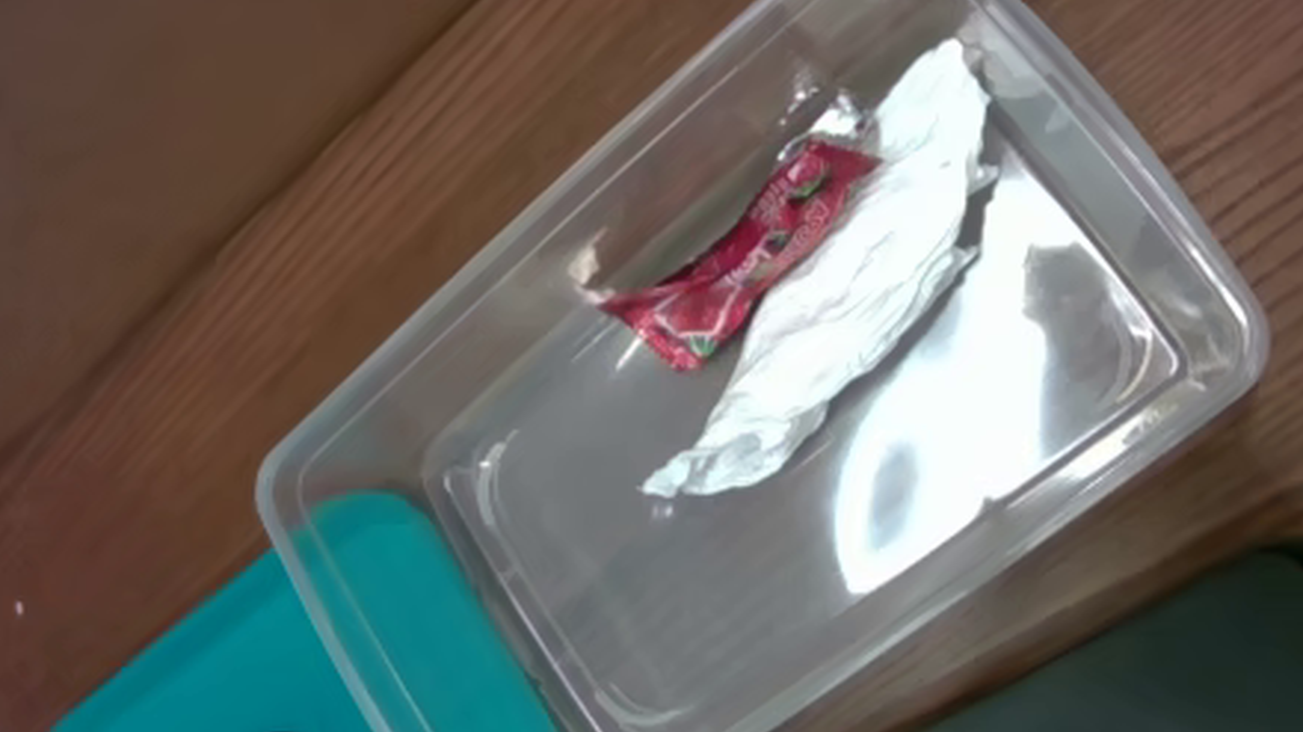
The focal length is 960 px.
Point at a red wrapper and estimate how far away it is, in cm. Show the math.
Position in the image: (688, 312)
Edges: (644, 339), (873, 161)
Size in pixels = √((873 − 644)² + (339 − 161)²) = 290 px
Physical size ≈ 11.6 cm
Depth = focal length × physical size ÷ size in pixels = 960 × 11.6 ÷ 290 = 38.4 cm
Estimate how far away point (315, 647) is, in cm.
48.3
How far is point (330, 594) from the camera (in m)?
0.36
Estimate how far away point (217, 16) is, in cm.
39.3
